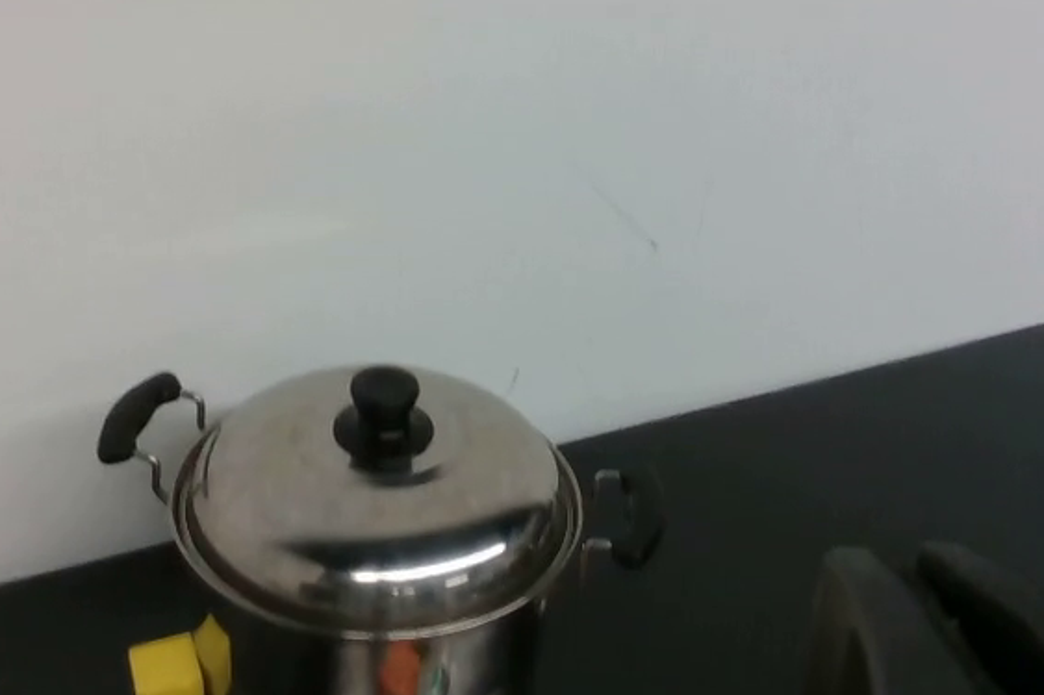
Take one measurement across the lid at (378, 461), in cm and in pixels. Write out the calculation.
True span ~ 12.9 cm
Edge pixels: (378, 367), (378, 629)
Span in pixels = 629 - 367 = 262 px
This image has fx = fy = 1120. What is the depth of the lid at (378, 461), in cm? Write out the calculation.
Depth = focal length * true span / span in pixels = 1120 * 12.9 / 262 = 55.1 cm
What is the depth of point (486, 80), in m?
0.71
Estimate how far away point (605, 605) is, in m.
0.74
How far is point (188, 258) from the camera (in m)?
0.68
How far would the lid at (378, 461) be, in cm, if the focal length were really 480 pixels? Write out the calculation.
Depth = focal length * true span / span in pixels = 480 * 12.9 / 262 = 23.6 cm
